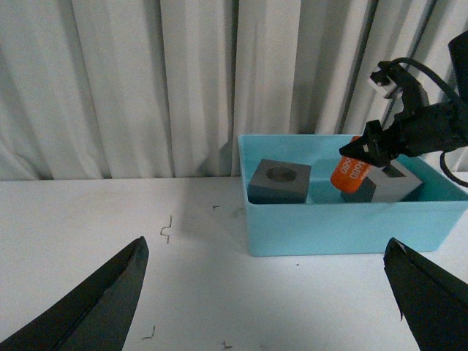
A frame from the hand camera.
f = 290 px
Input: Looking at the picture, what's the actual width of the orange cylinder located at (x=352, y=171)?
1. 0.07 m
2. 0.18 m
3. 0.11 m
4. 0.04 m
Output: 4.
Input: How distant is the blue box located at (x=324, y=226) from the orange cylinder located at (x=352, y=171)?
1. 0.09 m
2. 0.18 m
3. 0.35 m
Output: 1.
